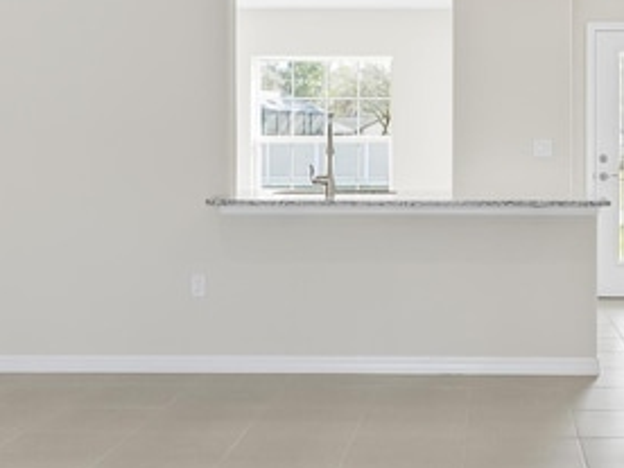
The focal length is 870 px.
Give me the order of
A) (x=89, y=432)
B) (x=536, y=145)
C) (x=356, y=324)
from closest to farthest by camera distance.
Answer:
(x=89, y=432) → (x=356, y=324) → (x=536, y=145)

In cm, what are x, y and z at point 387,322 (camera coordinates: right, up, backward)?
(39, -44, -440)

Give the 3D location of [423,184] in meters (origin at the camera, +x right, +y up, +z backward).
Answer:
(1.24, 0.55, -9.54)

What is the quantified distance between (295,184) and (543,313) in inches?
228

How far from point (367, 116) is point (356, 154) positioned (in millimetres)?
449

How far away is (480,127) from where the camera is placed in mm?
5686

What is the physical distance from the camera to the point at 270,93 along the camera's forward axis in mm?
9744

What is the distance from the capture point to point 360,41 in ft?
30.8

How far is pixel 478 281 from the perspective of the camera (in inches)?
169

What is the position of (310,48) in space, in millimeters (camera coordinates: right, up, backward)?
(-9, 2022, -9460)

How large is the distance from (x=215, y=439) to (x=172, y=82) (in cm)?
184

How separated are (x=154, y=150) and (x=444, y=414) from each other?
1.96m

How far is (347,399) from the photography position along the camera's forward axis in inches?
158

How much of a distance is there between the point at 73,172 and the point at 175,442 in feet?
5.52

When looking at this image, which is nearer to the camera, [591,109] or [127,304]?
[127,304]

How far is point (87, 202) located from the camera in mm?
4619

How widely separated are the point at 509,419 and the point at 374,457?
0.69 metres

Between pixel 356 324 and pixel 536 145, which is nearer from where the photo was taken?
pixel 356 324

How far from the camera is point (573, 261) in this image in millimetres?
4185

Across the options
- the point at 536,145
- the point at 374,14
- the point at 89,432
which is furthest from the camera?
the point at 374,14

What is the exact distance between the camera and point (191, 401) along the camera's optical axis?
4.08m

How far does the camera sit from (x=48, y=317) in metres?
4.70

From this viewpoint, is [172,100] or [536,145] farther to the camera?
[536,145]
